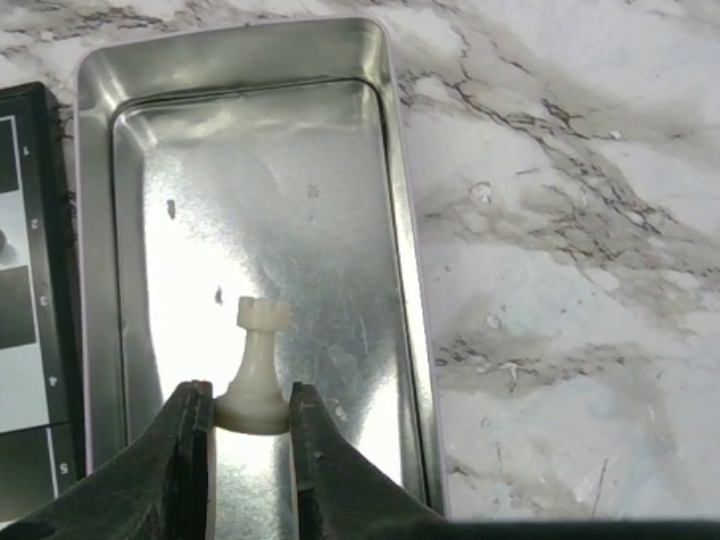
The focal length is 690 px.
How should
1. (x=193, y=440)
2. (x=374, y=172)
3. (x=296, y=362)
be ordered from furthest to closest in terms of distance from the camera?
(x=374, y=172) > (x=296, y=362) > (x=193, y=440)

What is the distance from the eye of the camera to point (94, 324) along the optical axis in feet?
0.862

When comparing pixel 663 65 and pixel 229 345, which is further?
pixel 663 65

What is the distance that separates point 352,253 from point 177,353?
0.265 feet

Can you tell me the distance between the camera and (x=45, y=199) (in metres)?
0.267

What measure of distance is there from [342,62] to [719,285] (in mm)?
173

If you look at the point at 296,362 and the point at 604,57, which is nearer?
the point at 296,362

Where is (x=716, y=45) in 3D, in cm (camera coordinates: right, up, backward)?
(14.7, 9.3, -31.1)

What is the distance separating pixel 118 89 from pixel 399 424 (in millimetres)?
176

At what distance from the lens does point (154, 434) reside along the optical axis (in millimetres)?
102

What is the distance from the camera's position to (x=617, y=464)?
0.884 feet

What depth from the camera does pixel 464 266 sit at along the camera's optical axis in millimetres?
285

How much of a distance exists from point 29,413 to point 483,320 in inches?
7.09

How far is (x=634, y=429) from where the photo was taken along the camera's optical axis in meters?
0.273

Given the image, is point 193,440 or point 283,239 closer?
point 193,440

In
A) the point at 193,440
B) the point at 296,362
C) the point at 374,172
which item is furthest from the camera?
the point at 374,172

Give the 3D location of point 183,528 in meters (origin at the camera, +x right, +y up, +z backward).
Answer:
(-0.019, -0.028, -0.071)

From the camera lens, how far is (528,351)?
0.911 feet

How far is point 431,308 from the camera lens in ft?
0.918

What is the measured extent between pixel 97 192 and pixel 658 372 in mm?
235

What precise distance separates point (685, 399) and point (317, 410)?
20.7cm

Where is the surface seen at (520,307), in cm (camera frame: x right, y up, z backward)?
(6.2, -1.5, -28.2)

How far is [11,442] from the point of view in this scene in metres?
0.244
